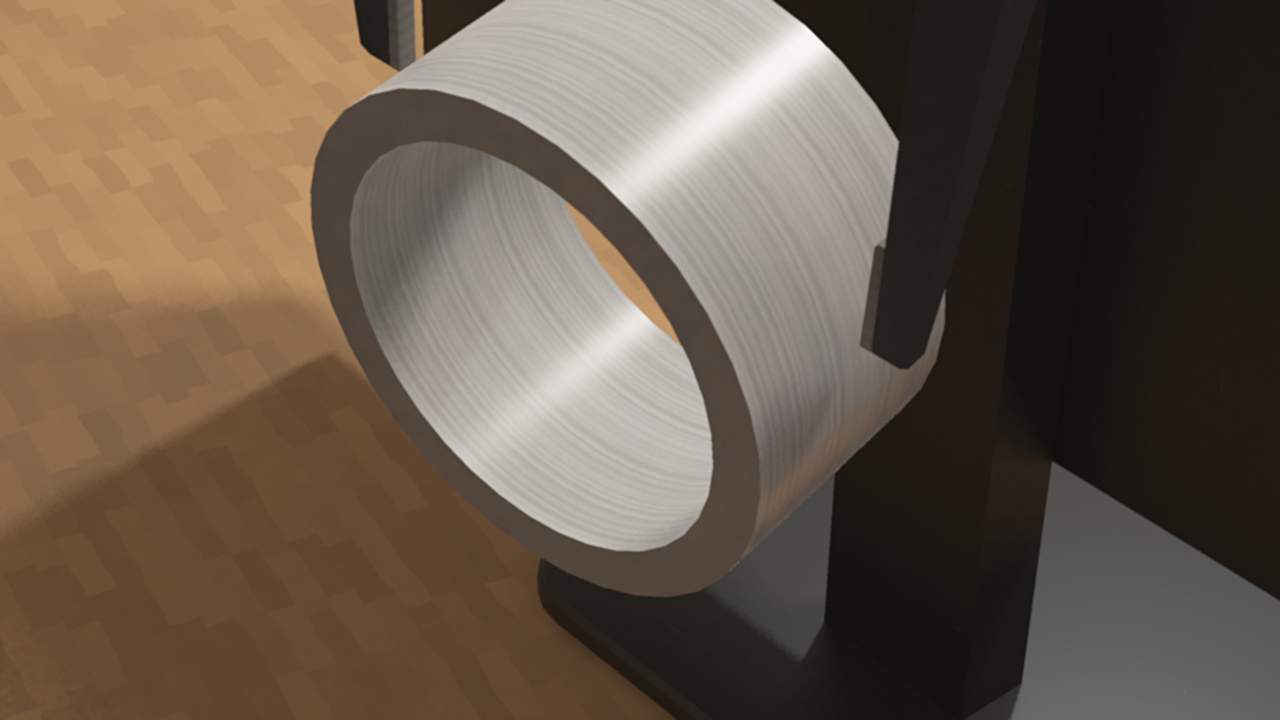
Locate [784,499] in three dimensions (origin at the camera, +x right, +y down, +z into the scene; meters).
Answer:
(0.022, 0.021, 0.372)

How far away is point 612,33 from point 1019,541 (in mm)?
322

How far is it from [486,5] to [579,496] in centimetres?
39.3

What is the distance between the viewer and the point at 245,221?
2.992 ft

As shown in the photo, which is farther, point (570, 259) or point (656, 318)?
point (656, 318)

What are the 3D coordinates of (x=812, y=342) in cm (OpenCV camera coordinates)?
(2.6, -0.3, 36.0)

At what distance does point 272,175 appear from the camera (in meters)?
0.94

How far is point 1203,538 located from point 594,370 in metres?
0.24

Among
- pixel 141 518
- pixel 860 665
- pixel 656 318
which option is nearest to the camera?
pixel 860 665

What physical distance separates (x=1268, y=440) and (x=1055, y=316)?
0.206 ft

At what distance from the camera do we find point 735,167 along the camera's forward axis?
355mm

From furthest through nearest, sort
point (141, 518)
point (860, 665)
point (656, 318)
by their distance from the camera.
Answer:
point (656, 318)
point (141, 518)
point (860, 665)

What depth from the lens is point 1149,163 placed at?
0.58 meters

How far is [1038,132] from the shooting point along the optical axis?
1.883 ft

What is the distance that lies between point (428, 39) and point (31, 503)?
0.655 feet

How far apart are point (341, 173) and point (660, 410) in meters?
0.07

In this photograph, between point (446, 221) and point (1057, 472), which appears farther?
point (1057, 472)

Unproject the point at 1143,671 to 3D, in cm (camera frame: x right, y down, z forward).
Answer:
(14.4, 8.9, 69.6)

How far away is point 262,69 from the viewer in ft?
3.32

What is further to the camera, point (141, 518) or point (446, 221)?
point (141, 518)

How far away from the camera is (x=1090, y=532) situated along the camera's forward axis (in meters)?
0.75

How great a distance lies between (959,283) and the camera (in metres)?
0.61

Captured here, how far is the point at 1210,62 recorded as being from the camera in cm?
55.7
